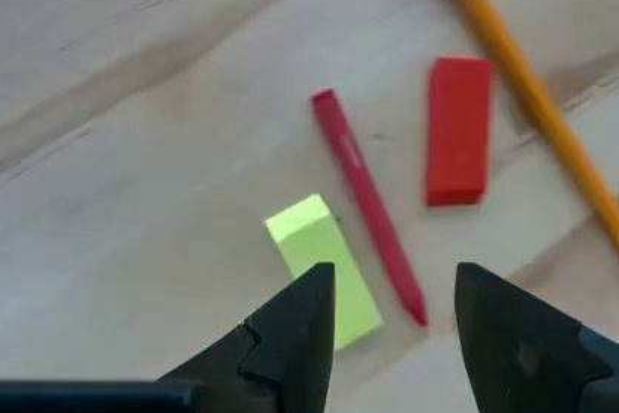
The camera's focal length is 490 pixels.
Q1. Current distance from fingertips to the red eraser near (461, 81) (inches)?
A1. 3.3 in

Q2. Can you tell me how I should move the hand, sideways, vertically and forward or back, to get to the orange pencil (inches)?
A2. right by 1.3 in; up by 2.3 in; forward by 3.0 in

